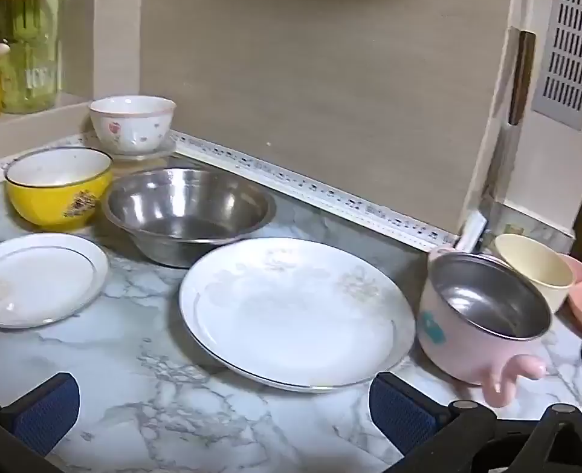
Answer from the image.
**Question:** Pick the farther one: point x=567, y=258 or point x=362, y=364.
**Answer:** point x=567, y=258

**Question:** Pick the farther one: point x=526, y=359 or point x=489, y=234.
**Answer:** point x=489, y=234

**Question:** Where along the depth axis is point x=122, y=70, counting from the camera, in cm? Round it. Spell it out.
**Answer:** fifty-eight centimetres

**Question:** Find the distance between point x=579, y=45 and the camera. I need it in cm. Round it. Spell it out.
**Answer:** forty-eight centimetres

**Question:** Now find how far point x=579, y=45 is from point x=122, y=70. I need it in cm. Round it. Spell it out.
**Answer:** sixty-four centimetres

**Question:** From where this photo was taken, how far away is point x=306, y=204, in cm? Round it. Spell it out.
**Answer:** fifty-two centimetres

